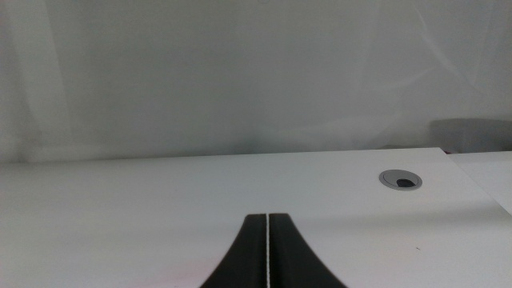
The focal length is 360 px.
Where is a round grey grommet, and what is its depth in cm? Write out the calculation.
Position in the image: (402, 180)
Endpoints: (379, 180), (421, 180)
Apparent span = 421 - 379 = 42 px
Actual span: about 5.7 cm
Distance = focal length * actual span / apparent span = 360 * 5.7 / 42 = 48.9 cm
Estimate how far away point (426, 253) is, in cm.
37.4
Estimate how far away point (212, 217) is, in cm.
44.4
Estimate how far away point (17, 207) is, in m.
0.481
